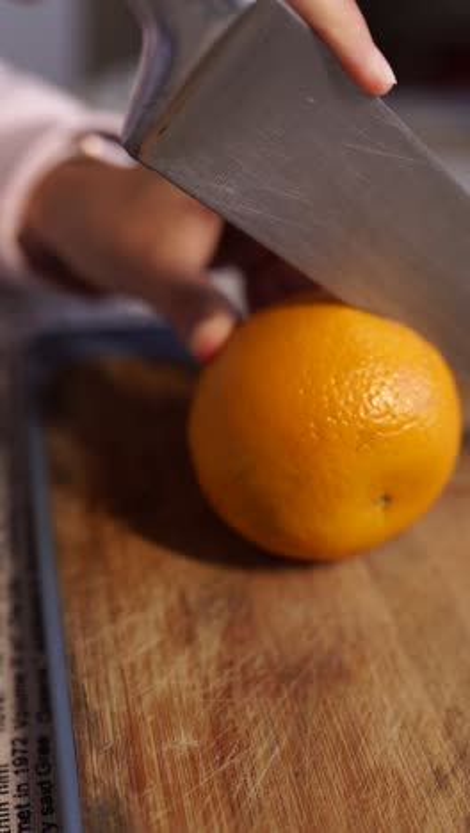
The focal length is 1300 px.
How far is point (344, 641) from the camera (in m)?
0.372
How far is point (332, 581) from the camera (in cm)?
39.1
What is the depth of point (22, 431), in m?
0.459
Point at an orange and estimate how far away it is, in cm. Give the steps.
Pixel: (324, 429)
Endpoints: (193, 458), (456, 401)
Apparent span = √((456 - 193)² + (458 - 401)²) = 269 px
True span ≈ 7.6 cm
Depth = focal length · true span / apparent span = 1300 · 7.6 / 269 = 36.7 cm
